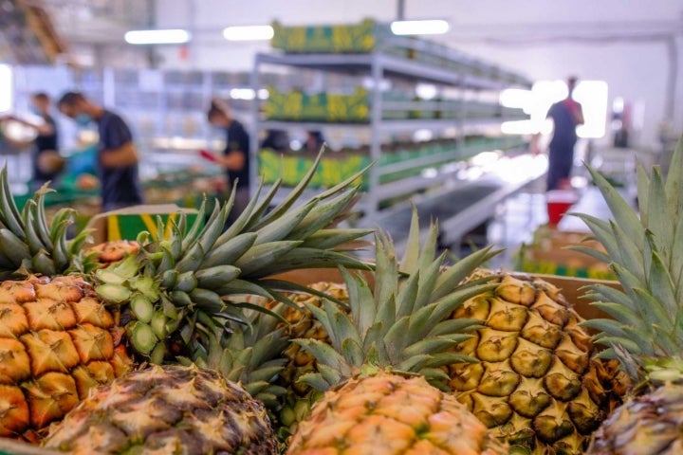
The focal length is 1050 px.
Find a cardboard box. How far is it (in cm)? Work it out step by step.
Location: (136, 221)
Endpoints: (86, 228), (197, 210)
Size in pixels = √((197 - 86)² + (228 - 210)²) = 112 px
True size ≈ 48.1 cm
Depth = focal length × true size / size in pixels = 1050 × 48.1 / 112 = 450.9 cm
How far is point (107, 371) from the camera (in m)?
3.856
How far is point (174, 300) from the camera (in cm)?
391.5
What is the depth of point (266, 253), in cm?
393.8
